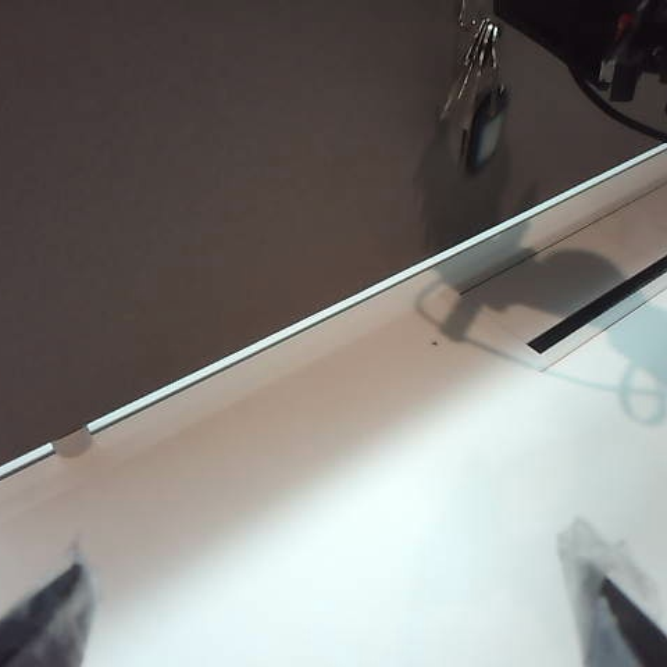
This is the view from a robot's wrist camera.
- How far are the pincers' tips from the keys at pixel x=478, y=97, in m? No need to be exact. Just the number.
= 0.45
